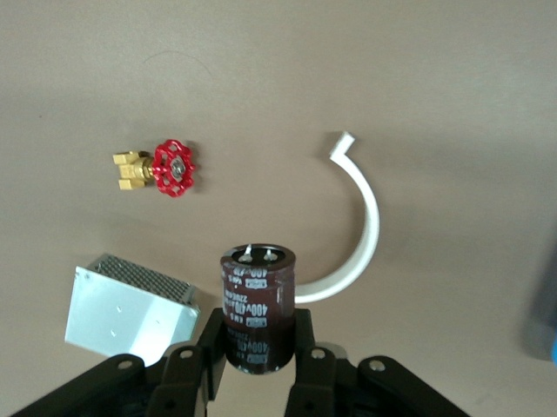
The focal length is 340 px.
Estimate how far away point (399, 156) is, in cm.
31.5
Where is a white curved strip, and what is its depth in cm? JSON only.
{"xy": [372, 229], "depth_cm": 31.2}
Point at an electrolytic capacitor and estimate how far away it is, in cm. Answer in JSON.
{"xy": [257, 306], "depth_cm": 12.2}
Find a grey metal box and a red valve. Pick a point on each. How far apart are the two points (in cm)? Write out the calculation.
Grey metal box: at (131, 311), depth ≈ 34.4 cm
Red valve: at (164, 168), depth ≈ 28.9 cm
Offset in the image plane ≈ 15.0 cm
Depth offset = 34.4 − 28.9 = 5.5 cm
Total distance = √(offset in the image plane² + depth offset²) = √(15.0² + 5.5²) = 16.0 cm
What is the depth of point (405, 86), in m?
0.296
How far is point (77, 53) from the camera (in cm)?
30.7
